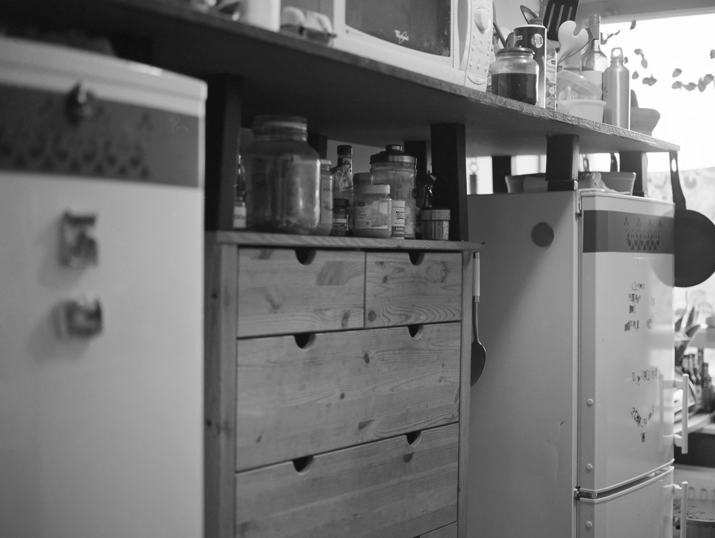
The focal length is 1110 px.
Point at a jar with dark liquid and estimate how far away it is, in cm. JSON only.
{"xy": [515, 75], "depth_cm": 268.5}
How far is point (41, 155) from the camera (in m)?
1.726
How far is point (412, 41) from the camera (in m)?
2.400
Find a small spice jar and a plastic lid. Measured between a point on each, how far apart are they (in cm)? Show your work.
Small spice jar: pixel (325, 199), depth: about 230.7 cm
Plastic lid: pixel (279, 123), depth: about 227.2 cm
Offset across the image: about 18.0 cm
Depth offset = 230.7 - 227.2 = 3.5 cm
Distance = sqrt(offset across the image^2 + depth offset^2) = sqrt(18.0^2 + 3.5^2) = 18.3 cm
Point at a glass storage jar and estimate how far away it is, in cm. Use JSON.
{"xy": [281, 177], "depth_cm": 222.4}
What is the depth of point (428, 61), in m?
2.418
